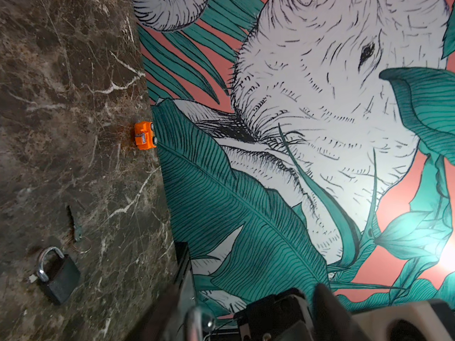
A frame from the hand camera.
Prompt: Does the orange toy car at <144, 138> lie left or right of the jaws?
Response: left

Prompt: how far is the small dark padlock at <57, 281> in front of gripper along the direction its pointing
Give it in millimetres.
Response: 88 mm more.

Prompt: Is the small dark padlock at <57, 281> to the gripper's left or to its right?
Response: Left, that's it.

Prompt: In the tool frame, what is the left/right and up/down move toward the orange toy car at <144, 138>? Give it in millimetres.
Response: Aligning the claw with the orange toy car at <144, 138> in the gripper frame takes 159 mm to the left and 61 mm down.

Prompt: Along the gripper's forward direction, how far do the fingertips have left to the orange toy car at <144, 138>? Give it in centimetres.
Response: I'd say 31.2 cm.

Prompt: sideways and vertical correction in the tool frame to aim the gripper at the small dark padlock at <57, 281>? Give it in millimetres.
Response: It's 167 mm to the left and 103 mm down.

